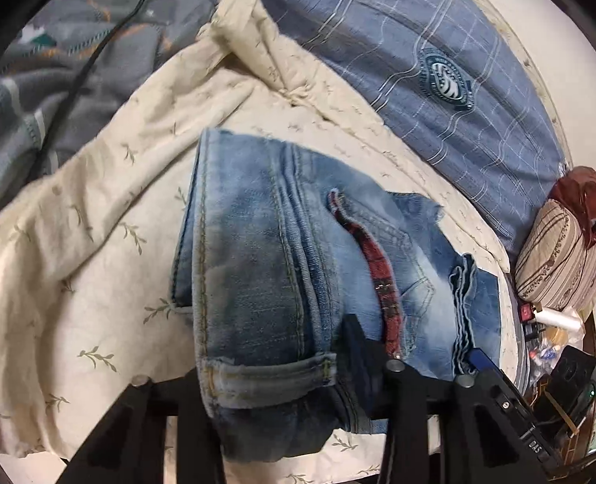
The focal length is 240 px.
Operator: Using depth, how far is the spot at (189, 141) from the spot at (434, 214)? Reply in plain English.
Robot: Roughly 26.0 cm in a straight line.
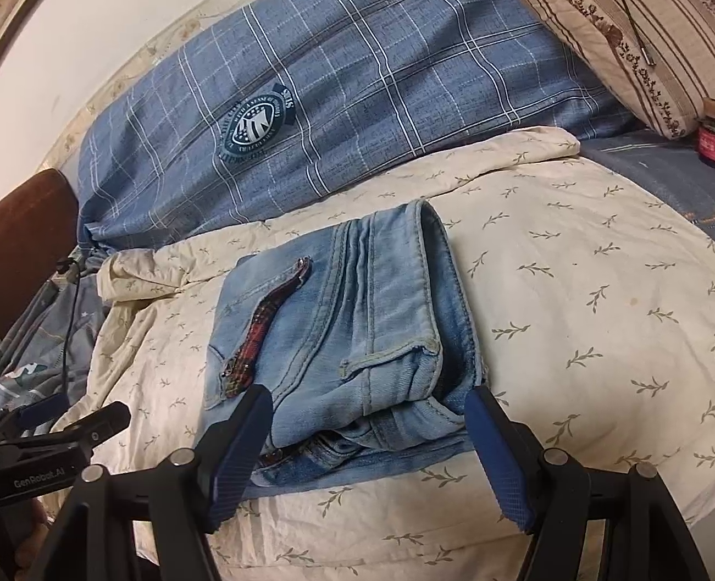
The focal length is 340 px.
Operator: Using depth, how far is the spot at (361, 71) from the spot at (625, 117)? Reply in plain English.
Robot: Roughly 45.8 cm in a straight line.
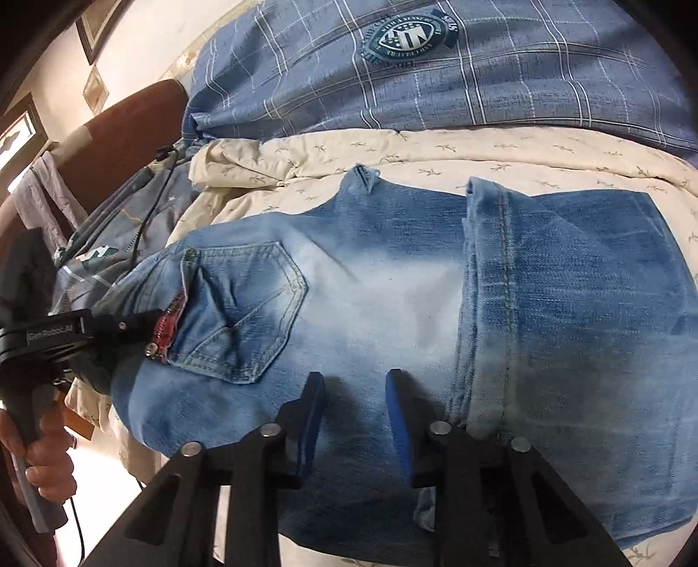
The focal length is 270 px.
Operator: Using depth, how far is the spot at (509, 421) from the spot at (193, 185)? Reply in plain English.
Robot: Roughly 48.3 cm in a straight line.
